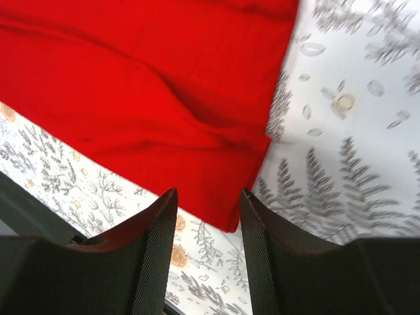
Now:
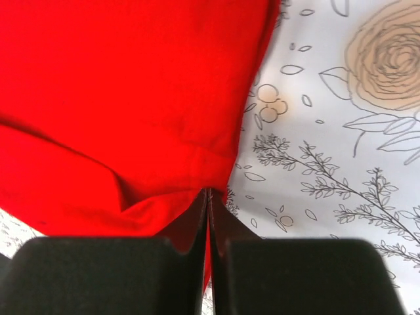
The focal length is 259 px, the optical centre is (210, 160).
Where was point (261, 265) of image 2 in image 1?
on the gripper
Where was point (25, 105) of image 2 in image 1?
[87, 9]
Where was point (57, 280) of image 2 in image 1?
on the gripper
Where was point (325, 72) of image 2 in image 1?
out of view
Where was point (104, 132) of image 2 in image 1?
[158, 22]
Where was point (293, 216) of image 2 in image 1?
[354, 94]
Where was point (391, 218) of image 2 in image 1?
out of view
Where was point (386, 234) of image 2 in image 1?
out of view
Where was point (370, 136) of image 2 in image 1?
out of view
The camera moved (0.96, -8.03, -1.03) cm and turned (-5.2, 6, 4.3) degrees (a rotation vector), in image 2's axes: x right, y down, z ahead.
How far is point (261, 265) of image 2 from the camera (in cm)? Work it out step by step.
Same point in image 1: it moves with the camera, so can't triangulate
Depth: about 3.2 cm
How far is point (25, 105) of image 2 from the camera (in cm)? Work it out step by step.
Same point in image 1: (87, 9)
Lens distortion: small
Corrected for the turn = (87, 9) rotated by (5.2, -6, -4.3) degrees = (29, -23)
Parallax in y = -23 - 105 = -128 px
Pixels from centre = -23 - 160 = -183 px
Depth = (focal length * move down - pixels from centre * move ahead) / parallax = (259 * (-8.03) - (-183) * (-1.03)) / (-128) = (-2079.77 - 188.49) / (-128) = -2268.26 / (-128) = 17.7 cm
